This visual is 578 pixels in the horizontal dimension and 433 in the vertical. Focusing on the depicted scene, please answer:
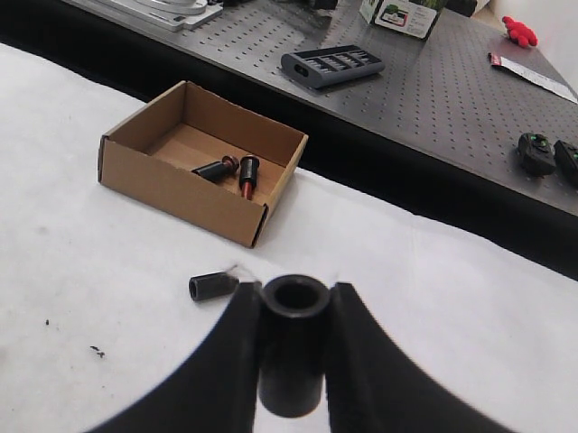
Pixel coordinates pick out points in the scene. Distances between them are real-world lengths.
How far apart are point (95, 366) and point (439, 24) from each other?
1258mm

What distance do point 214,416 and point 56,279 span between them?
29.2 cm

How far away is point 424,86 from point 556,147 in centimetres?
22.3

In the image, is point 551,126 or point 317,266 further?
point 551,126

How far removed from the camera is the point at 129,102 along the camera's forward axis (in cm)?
51.8

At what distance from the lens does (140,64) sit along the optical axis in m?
0.564

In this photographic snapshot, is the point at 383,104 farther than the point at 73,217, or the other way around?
the point at 383,104

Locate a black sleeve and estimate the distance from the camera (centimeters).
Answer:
[290,357], 10.6 centimeters

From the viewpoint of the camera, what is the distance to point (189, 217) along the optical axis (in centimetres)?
38.9

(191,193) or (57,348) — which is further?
(191,193)

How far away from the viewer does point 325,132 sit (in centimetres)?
55.1

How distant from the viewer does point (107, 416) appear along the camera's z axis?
9.89 inches

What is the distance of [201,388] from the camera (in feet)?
0.227

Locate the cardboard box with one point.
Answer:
(176, 190)

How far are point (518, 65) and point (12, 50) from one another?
3.616 ft

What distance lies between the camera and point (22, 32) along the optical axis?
58.3 cm

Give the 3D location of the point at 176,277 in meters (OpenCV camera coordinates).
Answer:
(-0.091, 0.063, 0.342)

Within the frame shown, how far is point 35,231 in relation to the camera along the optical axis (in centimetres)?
33.4

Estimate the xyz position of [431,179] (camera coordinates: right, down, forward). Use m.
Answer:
(0.171, -0.021, 0.549)

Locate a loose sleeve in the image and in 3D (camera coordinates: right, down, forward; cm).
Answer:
[210, 288], at (-6.2, 6.9, 32.9)
